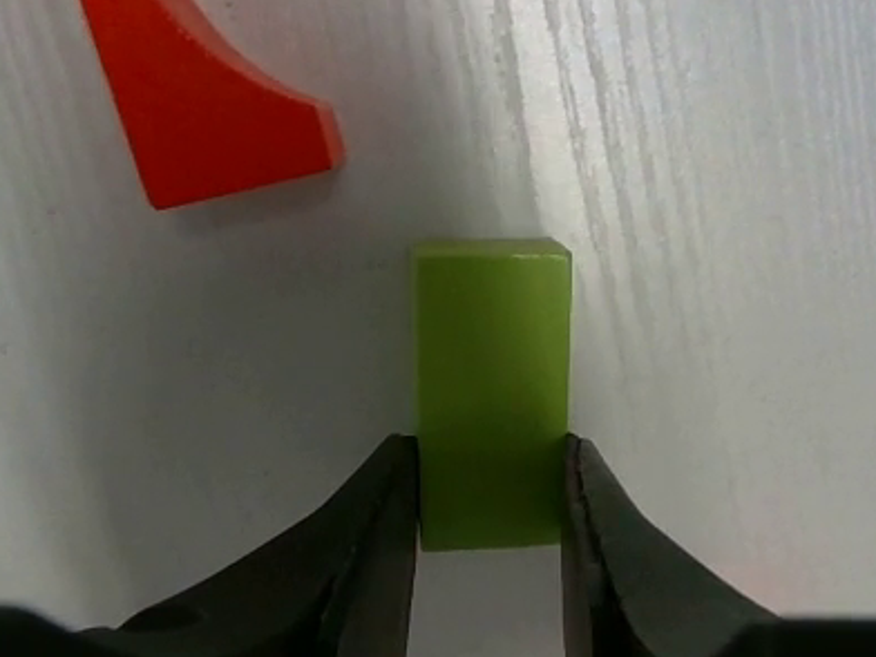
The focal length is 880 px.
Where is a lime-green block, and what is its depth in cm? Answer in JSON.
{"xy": [492, 298], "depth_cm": 13.5}
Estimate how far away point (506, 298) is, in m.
0.135
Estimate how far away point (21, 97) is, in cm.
12.9
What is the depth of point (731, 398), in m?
0.159
